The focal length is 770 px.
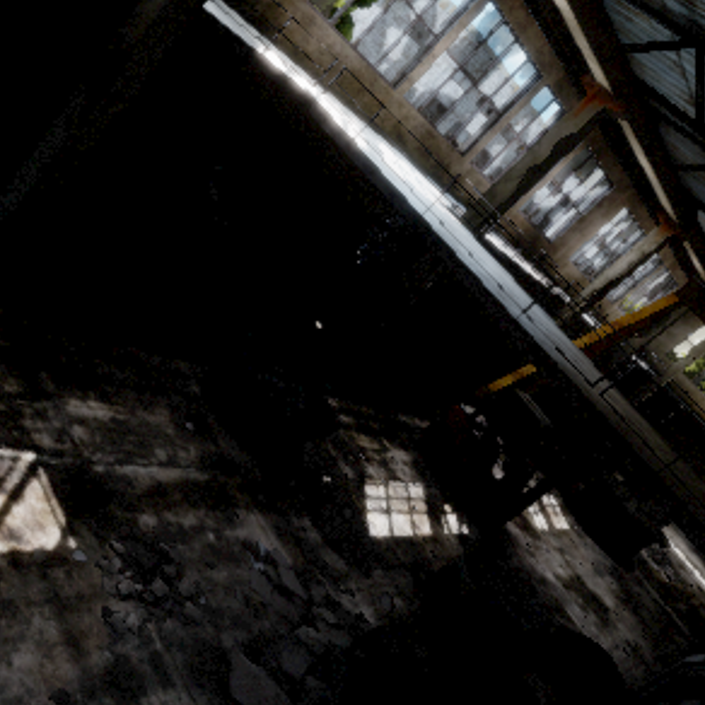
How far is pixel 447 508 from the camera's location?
16517mm

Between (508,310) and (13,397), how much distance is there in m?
6.39

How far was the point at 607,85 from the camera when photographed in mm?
16840

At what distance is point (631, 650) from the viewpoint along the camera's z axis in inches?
749

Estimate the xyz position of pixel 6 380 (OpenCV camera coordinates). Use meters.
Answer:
(-3.93, 0.33, 8.19)

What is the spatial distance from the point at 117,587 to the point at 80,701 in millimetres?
1351

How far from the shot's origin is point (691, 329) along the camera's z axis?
43797mm

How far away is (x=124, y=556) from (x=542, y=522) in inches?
620

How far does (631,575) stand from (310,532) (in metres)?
16.8

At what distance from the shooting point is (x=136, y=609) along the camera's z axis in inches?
285

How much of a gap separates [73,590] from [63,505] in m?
1.02

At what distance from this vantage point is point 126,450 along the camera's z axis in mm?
9045

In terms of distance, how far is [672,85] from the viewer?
21.2 m

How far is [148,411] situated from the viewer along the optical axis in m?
10.1

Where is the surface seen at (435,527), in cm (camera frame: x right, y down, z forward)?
(148, 342, 1516)

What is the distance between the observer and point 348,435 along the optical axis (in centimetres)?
1519

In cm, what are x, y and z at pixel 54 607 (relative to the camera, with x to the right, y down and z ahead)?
(-267, 229, 645)
